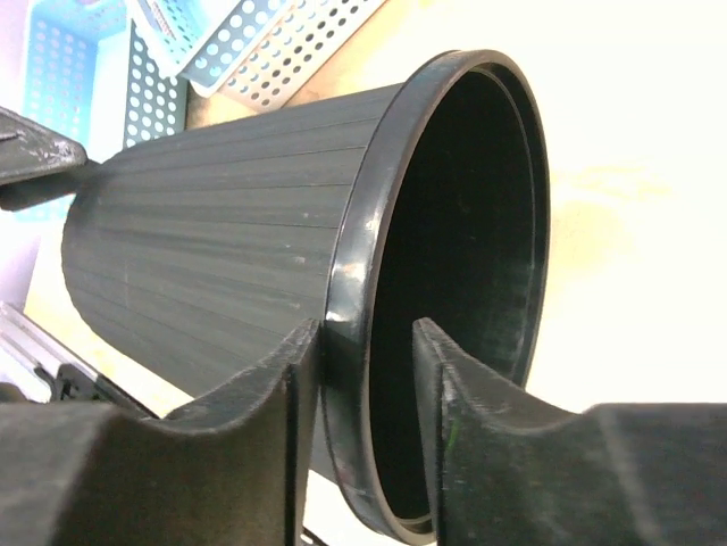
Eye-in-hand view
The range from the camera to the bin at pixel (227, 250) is 17.9cm.
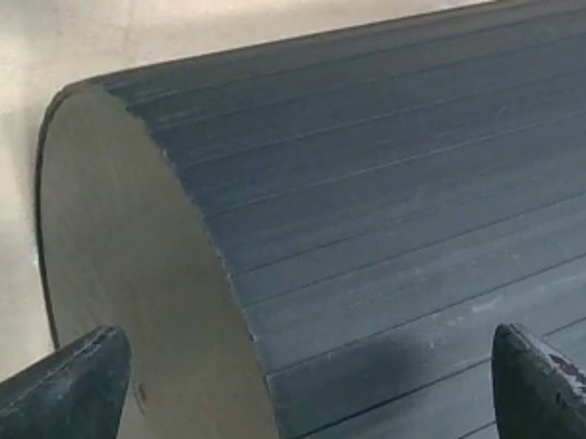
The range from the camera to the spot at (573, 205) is 18.4cm.
